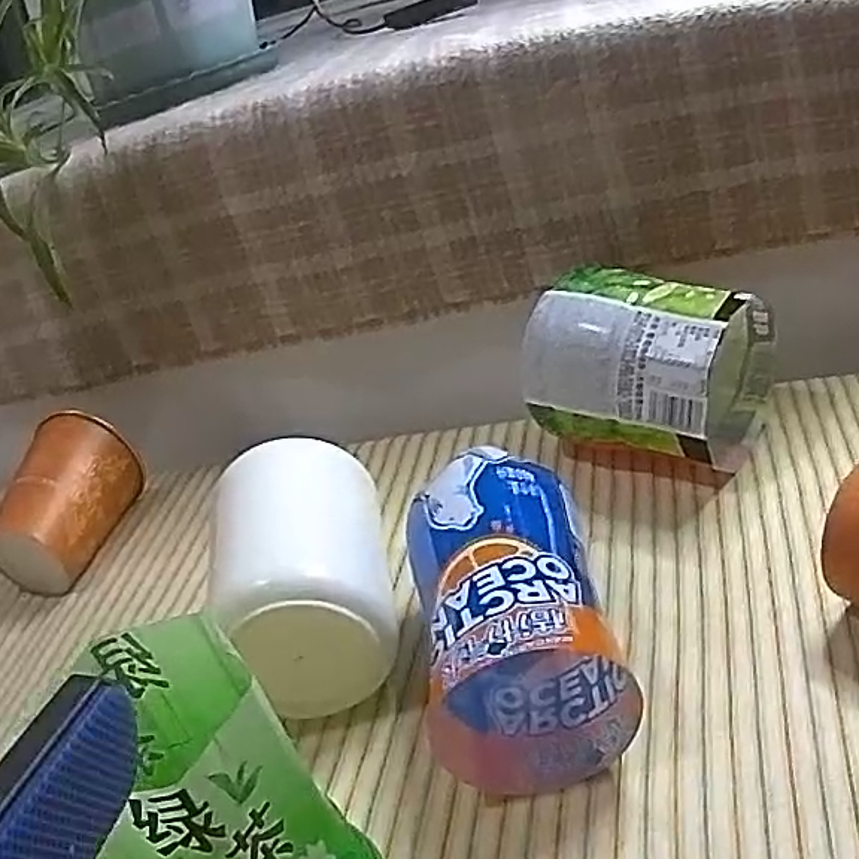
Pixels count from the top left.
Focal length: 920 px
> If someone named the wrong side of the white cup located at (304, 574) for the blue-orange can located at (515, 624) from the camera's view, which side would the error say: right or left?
left
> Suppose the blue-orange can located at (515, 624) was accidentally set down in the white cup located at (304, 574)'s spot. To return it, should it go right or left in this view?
right
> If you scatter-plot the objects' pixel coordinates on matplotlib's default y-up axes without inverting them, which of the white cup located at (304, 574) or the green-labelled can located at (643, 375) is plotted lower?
the green-labelled can
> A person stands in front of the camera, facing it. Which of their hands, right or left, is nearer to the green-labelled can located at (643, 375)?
left
